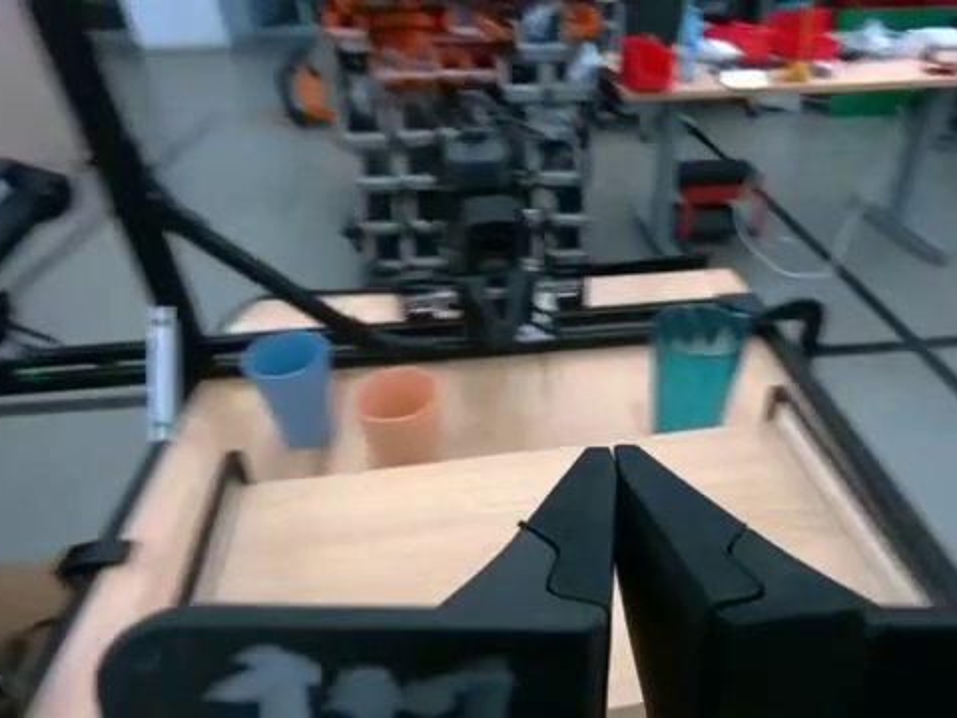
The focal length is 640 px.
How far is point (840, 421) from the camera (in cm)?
68.5
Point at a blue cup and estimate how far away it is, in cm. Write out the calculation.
Position in the image: (286, 358)
Endpoints: (286, 334), (286, 443)
Size in pixels = 443 - 334 = 109 px
Actual size ≈ 11.7 cm
Distance from the camera = focal length × actual size / size in pixels = 640 × 11.7 / 109 = 68.7 cm
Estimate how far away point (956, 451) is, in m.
1.848
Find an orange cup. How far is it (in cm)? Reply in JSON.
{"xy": [413, 445], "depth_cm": 55.7}
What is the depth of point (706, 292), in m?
0.926
